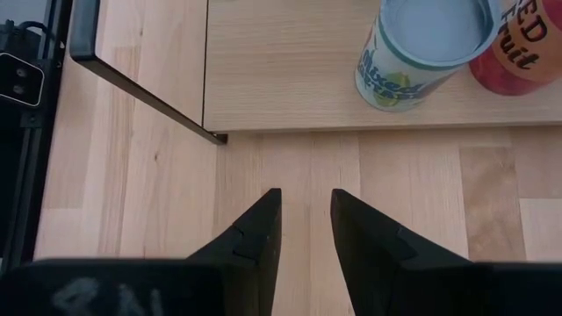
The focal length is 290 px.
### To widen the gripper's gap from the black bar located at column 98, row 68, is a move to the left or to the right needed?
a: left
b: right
b

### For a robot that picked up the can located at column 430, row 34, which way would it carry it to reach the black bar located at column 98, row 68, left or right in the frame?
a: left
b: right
a

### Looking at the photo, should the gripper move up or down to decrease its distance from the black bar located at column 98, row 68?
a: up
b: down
a

